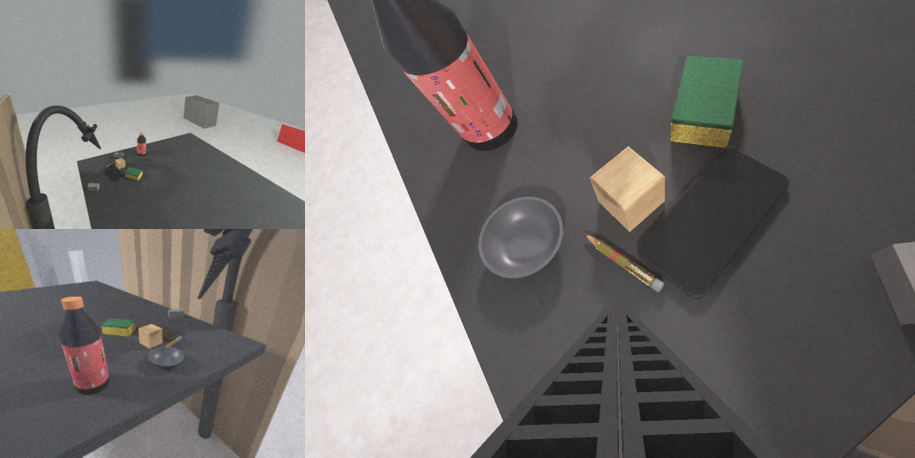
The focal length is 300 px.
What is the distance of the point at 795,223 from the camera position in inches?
10.43

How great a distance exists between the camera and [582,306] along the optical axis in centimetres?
26.6

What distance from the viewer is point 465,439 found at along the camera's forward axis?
41.20 inches

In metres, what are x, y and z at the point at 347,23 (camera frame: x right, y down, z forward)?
(-0.436, -0.341, 0.515)

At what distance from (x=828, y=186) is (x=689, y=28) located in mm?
264

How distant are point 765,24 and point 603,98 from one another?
8.78 inches

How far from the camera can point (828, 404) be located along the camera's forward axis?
21.0 cm

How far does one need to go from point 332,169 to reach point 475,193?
1.918 m

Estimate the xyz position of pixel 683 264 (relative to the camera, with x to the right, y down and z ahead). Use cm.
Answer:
(6.4, 3.0, 25.8)

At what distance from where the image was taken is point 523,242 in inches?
11.64

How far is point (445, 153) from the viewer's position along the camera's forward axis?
1.192 ft

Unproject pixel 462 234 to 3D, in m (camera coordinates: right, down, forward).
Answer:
(-0.151, 0.006, 0.315)

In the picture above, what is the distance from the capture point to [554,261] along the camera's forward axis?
0.287 metres

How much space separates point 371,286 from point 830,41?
5.585ft

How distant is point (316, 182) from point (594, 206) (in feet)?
6.766

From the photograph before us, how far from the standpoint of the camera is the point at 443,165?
357 mm

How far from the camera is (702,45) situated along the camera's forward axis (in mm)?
371
